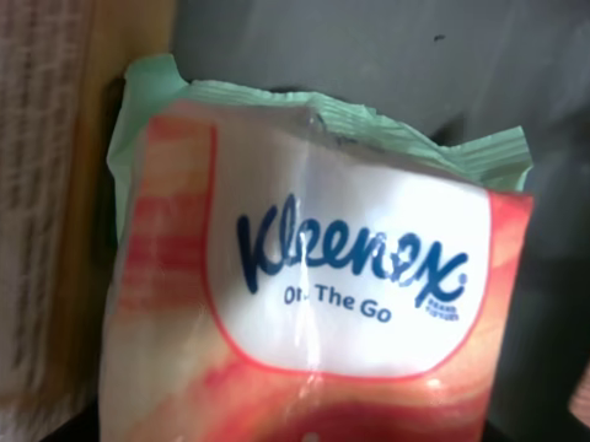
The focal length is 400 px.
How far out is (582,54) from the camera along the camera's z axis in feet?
0.335

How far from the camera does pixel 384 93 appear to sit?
0.097 m

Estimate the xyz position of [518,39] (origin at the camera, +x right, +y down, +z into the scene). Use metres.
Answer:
(0.053, -0.043, 0.099)

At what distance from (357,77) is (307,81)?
0.012 meters

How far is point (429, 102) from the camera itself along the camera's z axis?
10.0 centimetres

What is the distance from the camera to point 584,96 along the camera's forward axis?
106 mm

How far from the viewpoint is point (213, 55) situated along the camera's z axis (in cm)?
8.9

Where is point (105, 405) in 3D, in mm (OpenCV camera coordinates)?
(-30, 30, 62)

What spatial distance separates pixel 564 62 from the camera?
0.334 feet

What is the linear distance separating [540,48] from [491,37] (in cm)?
1.3

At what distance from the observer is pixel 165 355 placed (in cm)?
6.3

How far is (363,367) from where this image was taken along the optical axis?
6.8 centimetres

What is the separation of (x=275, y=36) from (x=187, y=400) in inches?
3.01

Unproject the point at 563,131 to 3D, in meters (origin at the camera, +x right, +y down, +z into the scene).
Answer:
(0.070, -0.023, 0.108)

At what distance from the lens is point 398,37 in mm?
94

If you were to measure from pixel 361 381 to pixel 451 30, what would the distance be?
3.18 inches

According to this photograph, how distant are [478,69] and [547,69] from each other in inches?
0.71
